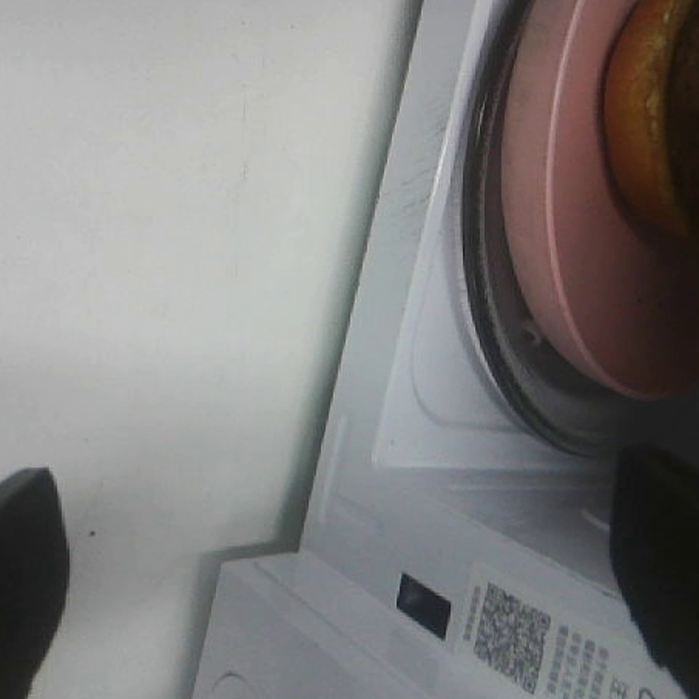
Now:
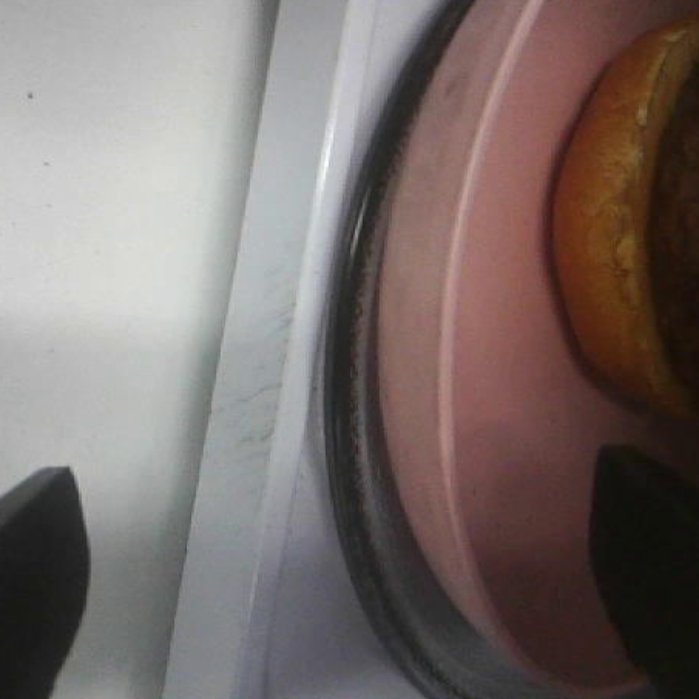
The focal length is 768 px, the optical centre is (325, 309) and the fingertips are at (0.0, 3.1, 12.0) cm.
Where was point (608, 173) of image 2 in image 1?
[643, 52]
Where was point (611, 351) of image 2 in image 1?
[638, 173]
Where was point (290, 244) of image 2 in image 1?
[446, 82]
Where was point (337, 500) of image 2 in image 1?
[464, 253]
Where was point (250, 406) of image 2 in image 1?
[412, 185]
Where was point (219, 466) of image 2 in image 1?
[387, 226]
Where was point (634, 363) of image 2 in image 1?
[652, 181]
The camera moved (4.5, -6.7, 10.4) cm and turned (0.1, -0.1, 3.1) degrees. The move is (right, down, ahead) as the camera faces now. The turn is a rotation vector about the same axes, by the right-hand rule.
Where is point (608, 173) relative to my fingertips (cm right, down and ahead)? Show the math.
Same point in image 1: (643, 52)
Lens distortion: small
With the camera's turn undone = (643, 52) rotated by (-0.1, 0.1, -3.1) degrees = (630, 36)
Parallax in y = 36 - 173 = -137 px
Pixels from centre = 36 - 309 = -273 px
Depth = (focal length * move down - pixels from centre * move ahead) / parallax = (768 * (-6.7) - (-273) * 10.4) / (-137) = (-5145.6 - (-2839.2)) / (-137) = -2306.4 / (-137) = 16.8 cm
Right of the camera = (x - centre x) * depth / focal length = (608 - 325) * 16.8 / 768 = 6.2 cm
Down from the camera = (y - centre y) * depth / focal length = (173 - 309) * 16.8 / 768 = -3.0 cm
Offset = (right, down, depth) - fingertips = (6.2, -3.0, 16.8) - (0.0, 3.1, 12.0) = (6.2, -6.1, 4.8) cm
Between the fingers? no
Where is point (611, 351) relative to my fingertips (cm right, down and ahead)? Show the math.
Same point in image 1: (638, 173)
Lens distortion: small
With the camera's turn undone = (638, 173) rotated by (-0.1, 0.1, -3.1) degrees = (632, 158)
Parallax in y = 158 - 351 = -193 px
Pixels from centre = 158 - 309 = -151 px
Depth = (focal length * move down - pixels from centre * move ahead) / parallax = (768 * (-6.7) - (-151) * 10.4) / (-193) = (-5145.6 - (-1570.4)) / (-193) = -3575.2 / (-193) = 18.5 cm
Right of the camera = (x - centre x) * depth / focal length = (611 - 325) * 18.5 / 768 = 6.9 cm
Down from the camera = (y - centre y) * depth / focal length = (351 - 309) * 18.5 / 768 = 1.0 cm
Offset = (right, down, depth) - fingertips = (6.9, 1.0, 18.5) - (0.0, 3.1, 12.0) = (6.9, -2.1, 6.5) cm
Between the fingers? no
